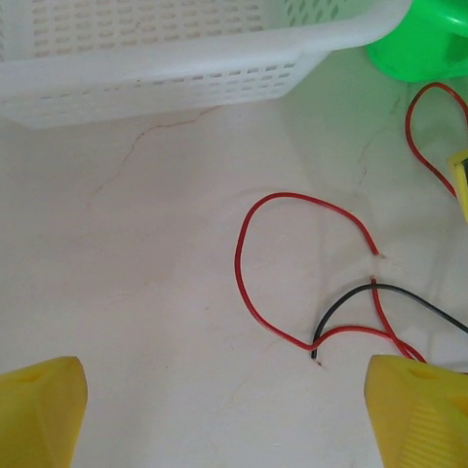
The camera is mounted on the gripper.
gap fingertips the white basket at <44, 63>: 147 millimetres
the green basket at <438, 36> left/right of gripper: right
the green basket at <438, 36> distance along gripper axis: 168 millimetres
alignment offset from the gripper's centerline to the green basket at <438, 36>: 118 millimetres to the right / 79 millimetres up
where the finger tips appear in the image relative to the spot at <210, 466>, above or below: above
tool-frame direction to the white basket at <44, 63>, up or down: up
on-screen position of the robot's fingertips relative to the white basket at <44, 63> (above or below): below
